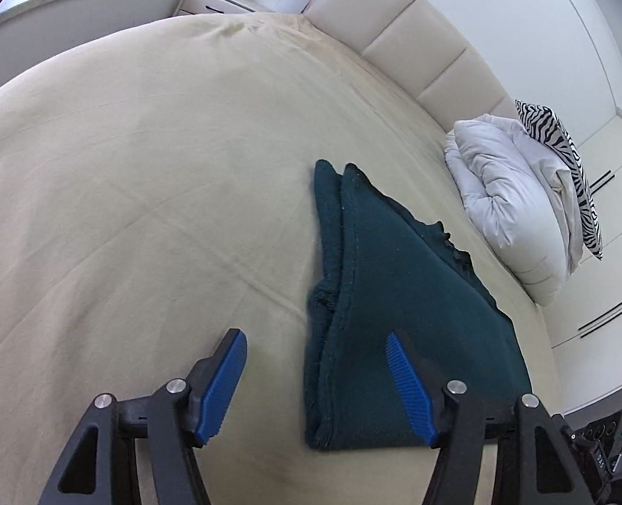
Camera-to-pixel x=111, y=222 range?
Roughly 11.1 centimeters.
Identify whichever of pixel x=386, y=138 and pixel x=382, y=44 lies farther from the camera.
Pixel x=382, y=44.
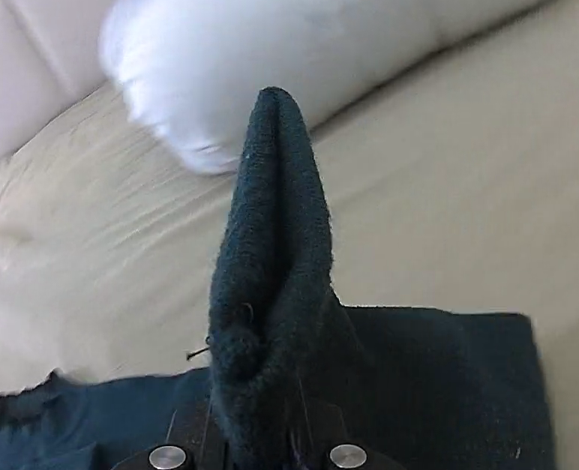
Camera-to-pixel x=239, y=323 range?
Roughly 8.8 centimeters.
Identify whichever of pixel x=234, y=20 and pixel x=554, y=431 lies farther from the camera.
Pixel x=234, y=20.
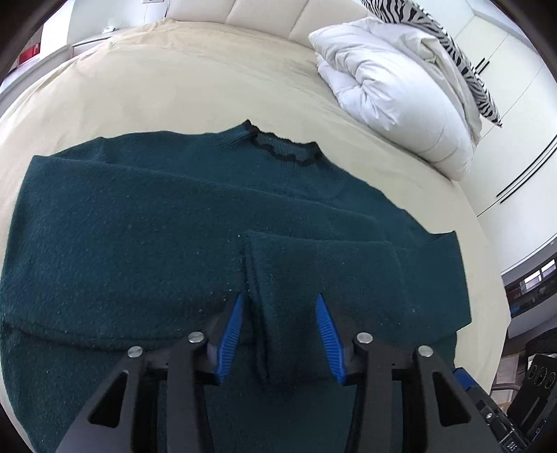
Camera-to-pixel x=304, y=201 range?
Roughly 19.4 centimeters.
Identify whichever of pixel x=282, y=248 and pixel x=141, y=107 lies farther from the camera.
Pixel x=141, y=107.
